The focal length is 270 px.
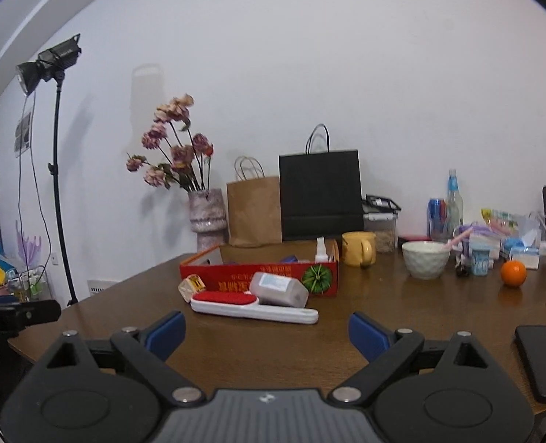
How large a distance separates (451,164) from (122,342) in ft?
3.367

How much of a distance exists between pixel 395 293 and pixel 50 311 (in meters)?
0.529

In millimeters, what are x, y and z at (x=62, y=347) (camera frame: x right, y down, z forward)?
(-68, 38, 61)

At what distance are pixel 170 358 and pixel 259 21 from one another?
3.883 feet

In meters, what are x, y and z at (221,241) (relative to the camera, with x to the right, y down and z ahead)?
(-0.185, 0.070, 0.970)

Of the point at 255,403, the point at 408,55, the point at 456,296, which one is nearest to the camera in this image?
the point at 255,403

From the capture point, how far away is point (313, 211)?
83.5 centimetres

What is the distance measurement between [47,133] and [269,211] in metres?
1.651

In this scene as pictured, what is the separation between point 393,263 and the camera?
672mm

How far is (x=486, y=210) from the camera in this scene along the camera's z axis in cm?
72.5

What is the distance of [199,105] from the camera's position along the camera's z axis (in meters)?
1.010

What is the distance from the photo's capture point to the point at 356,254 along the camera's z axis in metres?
0.683

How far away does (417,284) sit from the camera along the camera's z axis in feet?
1.677

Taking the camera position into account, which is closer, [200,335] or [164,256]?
[200,335]

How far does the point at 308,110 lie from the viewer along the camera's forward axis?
2.985 feet

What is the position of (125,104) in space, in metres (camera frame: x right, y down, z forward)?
(-0.705, -0.589, 1.103)

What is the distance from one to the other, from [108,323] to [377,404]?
525 millimetres

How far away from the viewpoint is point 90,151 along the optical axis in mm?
1189

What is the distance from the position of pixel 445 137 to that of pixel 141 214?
4.194 ft

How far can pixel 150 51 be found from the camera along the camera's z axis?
1042 millimetres

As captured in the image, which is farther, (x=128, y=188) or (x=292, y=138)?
(x=128, y=188)

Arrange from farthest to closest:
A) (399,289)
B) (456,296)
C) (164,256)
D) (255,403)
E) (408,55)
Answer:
1. (164,256)
2. (408,55)
3. (399,289)
4. (456,296)
5. (255,403)

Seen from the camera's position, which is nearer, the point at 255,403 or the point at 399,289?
the point at 255,403
